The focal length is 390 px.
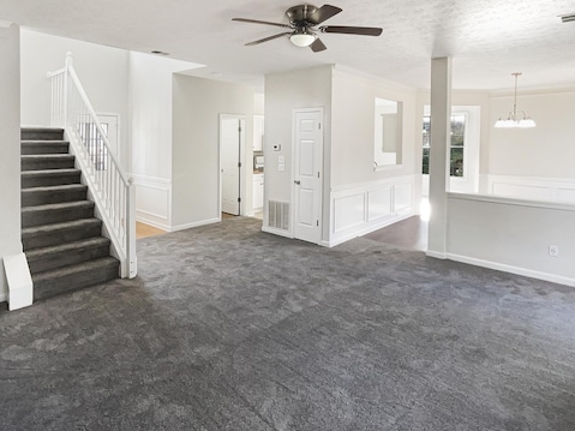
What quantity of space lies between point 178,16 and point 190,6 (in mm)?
306

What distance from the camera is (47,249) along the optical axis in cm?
404

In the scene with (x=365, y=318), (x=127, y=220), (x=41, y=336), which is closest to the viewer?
(x=41, y=336)

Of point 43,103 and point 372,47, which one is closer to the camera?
point 372,47

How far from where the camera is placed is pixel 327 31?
10.4 ft

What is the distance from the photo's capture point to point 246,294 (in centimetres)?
405

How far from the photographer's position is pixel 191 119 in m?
6.89

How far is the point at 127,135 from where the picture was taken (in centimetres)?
759

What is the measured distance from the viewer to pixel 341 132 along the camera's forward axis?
6.05m

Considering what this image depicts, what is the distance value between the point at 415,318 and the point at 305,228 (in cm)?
287

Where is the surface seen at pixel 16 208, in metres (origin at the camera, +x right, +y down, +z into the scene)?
(-2.68, -0.07, 3.62)

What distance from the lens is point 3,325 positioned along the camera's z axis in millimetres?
3129

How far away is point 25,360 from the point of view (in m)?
2.65

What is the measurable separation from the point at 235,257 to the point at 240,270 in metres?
0.56

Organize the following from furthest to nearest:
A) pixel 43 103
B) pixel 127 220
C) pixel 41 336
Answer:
pixel 43 103, pixel 127 220, pixel 41 336

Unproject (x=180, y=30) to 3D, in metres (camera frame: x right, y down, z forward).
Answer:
(-1.11, -1.91, 3.88)

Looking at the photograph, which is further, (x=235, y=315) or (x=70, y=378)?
(x=235, y=315)

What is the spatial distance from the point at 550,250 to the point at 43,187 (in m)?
6.10

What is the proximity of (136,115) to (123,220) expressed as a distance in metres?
3.71

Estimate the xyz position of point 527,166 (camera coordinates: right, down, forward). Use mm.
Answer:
(4842, -1016, 8403)

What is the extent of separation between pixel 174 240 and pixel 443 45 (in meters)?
4.57

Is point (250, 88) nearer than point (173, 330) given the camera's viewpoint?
No

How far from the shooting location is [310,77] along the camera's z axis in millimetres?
5944
